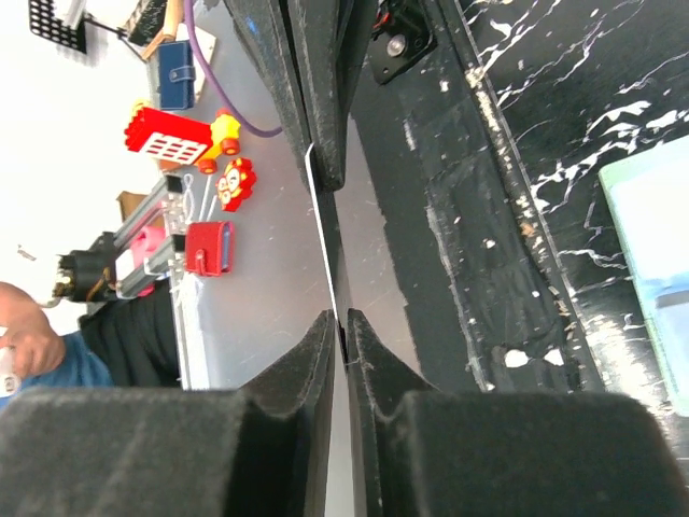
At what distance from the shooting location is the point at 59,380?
85.3cm

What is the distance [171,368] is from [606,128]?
2.947ft

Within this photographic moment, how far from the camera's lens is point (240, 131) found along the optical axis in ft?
1.96

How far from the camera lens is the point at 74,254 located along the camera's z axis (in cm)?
85.9

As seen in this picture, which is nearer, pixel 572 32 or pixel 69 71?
pixel 572 32

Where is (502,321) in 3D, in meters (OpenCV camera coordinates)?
(0.123, 0.046, 0.330)

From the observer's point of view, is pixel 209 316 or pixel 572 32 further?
pixel 209 316

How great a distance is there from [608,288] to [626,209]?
52 millimetres

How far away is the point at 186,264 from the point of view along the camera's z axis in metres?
0.66

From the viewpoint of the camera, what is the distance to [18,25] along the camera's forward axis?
2177 millimetres

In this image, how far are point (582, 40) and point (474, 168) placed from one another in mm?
114

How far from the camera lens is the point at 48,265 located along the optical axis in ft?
2.83

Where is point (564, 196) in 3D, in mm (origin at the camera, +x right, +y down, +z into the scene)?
(156, -47, 299)

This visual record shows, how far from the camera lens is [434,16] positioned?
0.38 metres

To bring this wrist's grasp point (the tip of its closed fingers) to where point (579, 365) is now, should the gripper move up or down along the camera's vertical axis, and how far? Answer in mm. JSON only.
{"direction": "down", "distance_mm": 52}

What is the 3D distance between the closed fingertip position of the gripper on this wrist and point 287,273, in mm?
369

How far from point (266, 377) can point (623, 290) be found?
0.888ft

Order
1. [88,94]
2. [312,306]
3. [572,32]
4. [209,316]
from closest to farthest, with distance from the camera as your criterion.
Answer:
1. [572,32]
2. [312,306]
3. [209,316]
4. [88,94]

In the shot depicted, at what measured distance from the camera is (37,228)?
6.607 feet

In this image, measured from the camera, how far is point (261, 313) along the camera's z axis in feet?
1.80

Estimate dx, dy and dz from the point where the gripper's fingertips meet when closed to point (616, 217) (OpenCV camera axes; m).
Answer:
(0.178, -0.050, 0.122)

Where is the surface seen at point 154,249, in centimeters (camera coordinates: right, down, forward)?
(-35.4, -2.5, 78.1)

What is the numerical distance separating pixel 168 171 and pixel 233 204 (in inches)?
9.12

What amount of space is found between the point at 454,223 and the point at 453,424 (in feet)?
1.12

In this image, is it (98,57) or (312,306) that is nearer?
(312,306)

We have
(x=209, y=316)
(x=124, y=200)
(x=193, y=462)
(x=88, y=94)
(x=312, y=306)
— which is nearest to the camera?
(x=193, y=462)

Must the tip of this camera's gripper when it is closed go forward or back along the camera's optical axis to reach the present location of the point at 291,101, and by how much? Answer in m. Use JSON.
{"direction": "back", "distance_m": 0.030}
